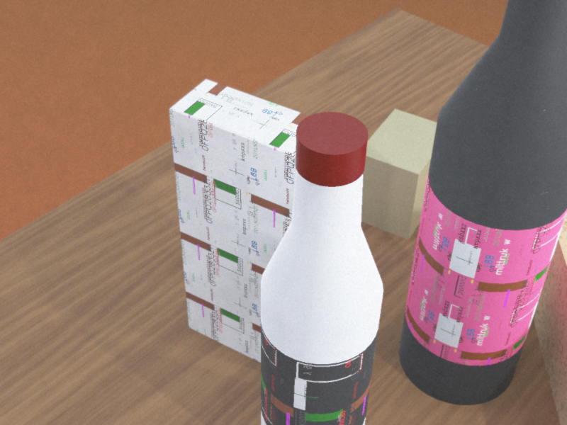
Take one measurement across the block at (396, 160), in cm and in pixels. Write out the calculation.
True span: about 9.2 cm
Edge pixels: (385, 230), (405, 113)
Span in pixels = sqrt((405 - 385)^2 + (230 - 113)^2) = 119 px
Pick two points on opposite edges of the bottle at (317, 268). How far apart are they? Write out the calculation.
True span: about 5.2 cm
Edge pixels: (266, 268), (375, 268)
Span in pixels = 375 - 266 = 109 px
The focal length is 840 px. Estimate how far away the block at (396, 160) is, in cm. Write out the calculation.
Depth = focal length * true span / span in pixels = 840 * 9.2 / 119 = 64.9 cm
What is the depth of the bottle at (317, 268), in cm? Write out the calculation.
Depth = focal length * true span / span in pixels = 840 * 5.2 / 109 = 40.1 cm
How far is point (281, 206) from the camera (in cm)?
44.7
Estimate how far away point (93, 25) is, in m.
2.64
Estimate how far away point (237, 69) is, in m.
2.46
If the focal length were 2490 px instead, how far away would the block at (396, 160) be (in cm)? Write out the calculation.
Depth = focal length * true span / span in pixels = 2490 * 9.2 / 119 = 192.5 cm
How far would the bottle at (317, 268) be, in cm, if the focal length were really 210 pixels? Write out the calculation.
Depth = focal length * true span / span in pixels = 210 * 5.2 / 109 = 10.0 cm
